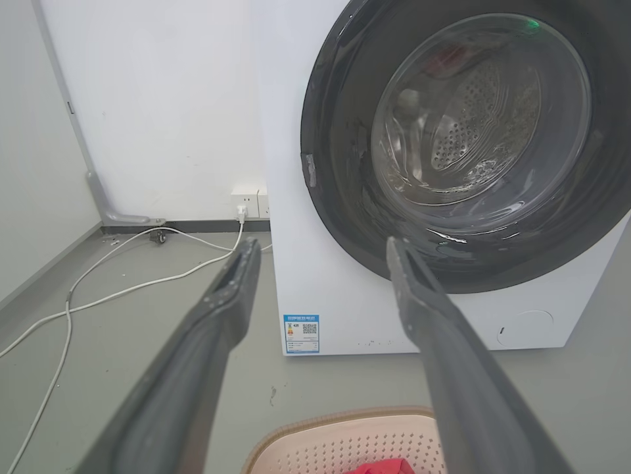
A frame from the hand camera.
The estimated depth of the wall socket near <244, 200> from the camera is 121.7 cm.
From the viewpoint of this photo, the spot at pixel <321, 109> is 41.2 cm away.
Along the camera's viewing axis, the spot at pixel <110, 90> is 102.1 cm out.
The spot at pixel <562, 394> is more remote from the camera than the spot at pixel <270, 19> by 25.2 cm.
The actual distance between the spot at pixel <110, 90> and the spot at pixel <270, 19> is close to 89.9 cm.
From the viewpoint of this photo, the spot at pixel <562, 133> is 44.5 cm away.
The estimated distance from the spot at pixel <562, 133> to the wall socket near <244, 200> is 99.5 cm.
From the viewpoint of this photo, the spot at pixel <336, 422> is 47.4 cm away.
